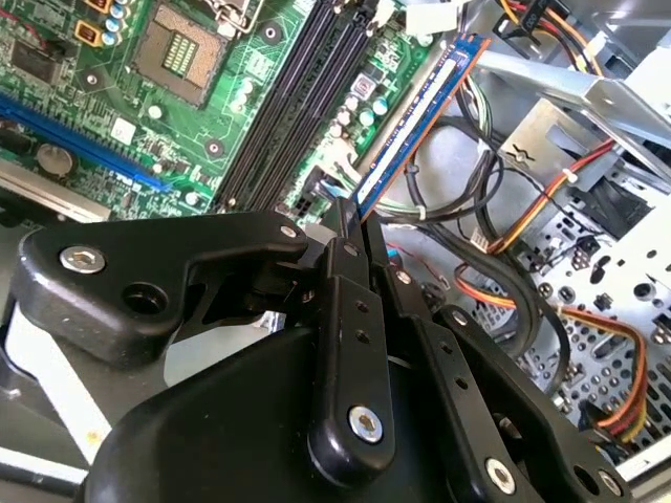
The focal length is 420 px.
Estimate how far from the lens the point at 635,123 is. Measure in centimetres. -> Maybe 13.5 centimetres.
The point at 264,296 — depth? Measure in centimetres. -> Roughly 11.0 centimetres.
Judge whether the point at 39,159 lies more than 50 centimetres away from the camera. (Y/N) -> N
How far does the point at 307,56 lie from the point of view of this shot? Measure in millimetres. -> Looks like 230 millimetres.
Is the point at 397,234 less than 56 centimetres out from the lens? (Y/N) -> Y
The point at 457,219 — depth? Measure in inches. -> I'd estimate 10.0 inches.
